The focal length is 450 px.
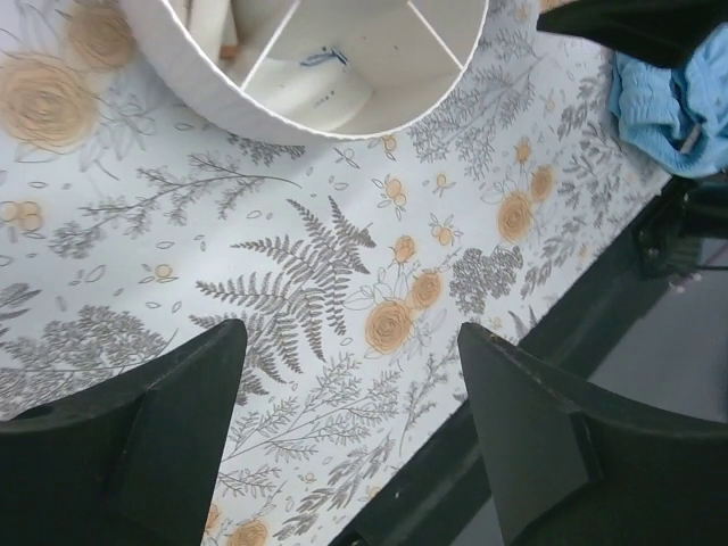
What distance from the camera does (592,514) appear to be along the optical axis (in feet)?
0.223

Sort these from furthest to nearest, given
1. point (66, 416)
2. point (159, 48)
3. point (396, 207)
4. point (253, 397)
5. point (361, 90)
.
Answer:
point (396, 207) > point (253, 397) > point (361, 90) > point (159, 48) > point (66, 416)

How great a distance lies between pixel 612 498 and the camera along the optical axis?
62mm

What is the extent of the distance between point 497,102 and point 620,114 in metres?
0.143

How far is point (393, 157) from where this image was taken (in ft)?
0.987

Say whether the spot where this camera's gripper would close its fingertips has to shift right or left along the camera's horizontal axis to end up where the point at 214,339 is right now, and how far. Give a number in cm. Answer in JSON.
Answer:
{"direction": "left", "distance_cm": 3.7}

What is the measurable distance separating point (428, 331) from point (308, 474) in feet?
0.450

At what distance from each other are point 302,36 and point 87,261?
0.498ft

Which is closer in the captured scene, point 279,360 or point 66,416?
point 66,416

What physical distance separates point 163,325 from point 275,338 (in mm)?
68

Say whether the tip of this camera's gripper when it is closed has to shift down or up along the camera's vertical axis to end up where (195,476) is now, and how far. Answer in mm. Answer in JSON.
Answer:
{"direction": "down", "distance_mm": 30}

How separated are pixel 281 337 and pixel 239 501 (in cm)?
11.3

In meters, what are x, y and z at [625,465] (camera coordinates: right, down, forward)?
(0.036, 0.025, 0.059)

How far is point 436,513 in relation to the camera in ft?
1.305

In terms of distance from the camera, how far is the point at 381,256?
1.022 feet

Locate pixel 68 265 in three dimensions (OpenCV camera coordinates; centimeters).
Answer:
(-14.0, -0.6, 21.6)

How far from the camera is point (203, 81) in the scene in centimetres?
15.9

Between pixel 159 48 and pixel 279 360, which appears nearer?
pixel 159 48

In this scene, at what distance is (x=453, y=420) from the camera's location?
0.385 m

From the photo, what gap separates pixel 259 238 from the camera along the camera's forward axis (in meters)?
0.264

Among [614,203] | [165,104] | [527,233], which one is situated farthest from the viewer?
[614,203]

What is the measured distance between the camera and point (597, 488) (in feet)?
0.213

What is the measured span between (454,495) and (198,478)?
35.8 cm

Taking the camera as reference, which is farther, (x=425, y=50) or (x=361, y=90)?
(x=361, y=90)

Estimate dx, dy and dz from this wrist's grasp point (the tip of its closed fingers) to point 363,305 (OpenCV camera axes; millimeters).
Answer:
(7, 2, 162)

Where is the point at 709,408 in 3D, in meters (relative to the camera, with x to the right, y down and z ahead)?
(0.561, 0.209, 0.699)

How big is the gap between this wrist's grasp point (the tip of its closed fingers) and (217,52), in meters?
0.124
